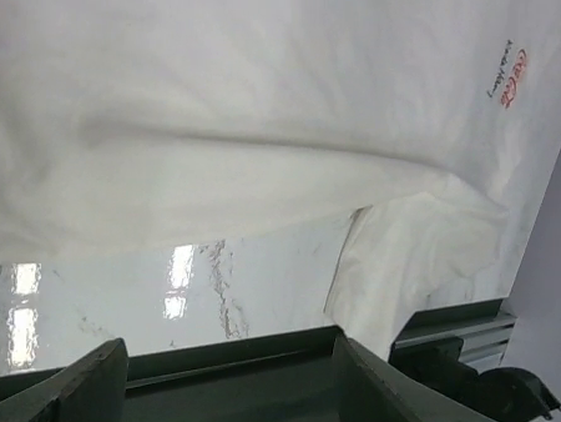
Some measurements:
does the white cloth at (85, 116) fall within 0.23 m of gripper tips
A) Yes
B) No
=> A)
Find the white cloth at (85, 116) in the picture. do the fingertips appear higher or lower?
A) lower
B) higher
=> A)
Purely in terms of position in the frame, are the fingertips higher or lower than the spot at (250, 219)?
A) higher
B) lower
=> B)
